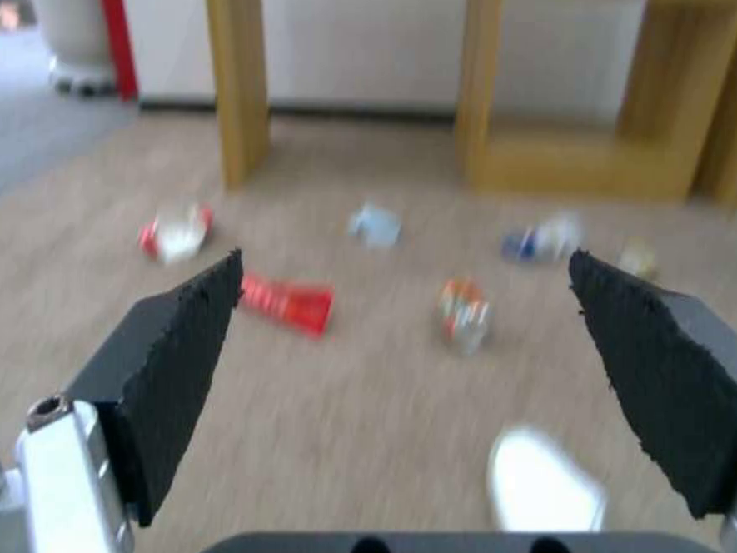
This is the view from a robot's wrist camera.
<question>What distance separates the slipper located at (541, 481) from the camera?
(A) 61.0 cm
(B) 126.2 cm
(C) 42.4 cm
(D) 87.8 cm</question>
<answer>C</answer>
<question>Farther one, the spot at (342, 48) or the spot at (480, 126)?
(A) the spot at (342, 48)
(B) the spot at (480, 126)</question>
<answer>A</answer>
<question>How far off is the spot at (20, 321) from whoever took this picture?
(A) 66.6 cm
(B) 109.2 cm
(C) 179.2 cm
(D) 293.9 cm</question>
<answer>A</answer>
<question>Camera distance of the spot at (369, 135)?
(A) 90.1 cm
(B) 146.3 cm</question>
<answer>B</answer>
